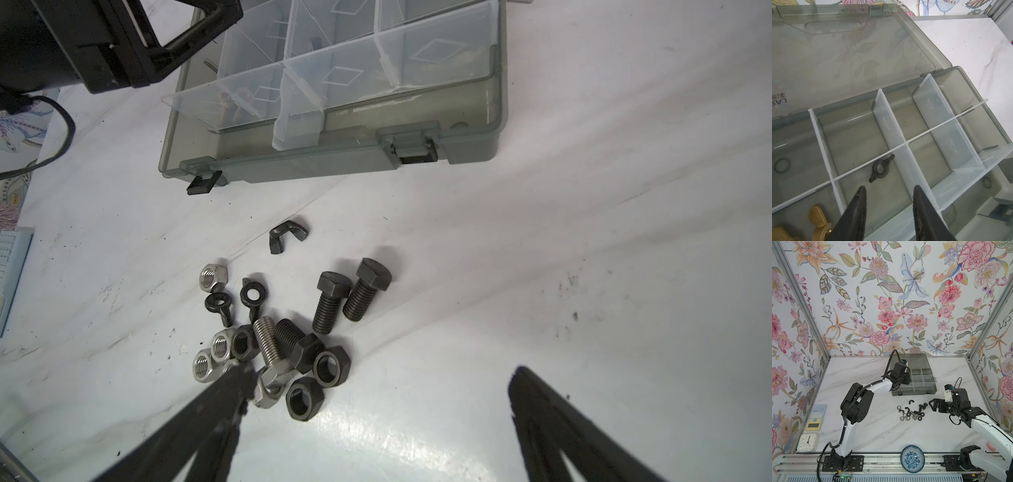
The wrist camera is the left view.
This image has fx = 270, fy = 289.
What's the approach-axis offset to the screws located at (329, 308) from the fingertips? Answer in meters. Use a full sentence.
The forward distance from the fingertips along the gripper's pointing direction to the screws located at (329, 308) is 0.089 meters.

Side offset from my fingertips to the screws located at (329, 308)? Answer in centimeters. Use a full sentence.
The off-center distance of the screws located at (329, 308) from the gripper centerline is 3.3 centimeters left.

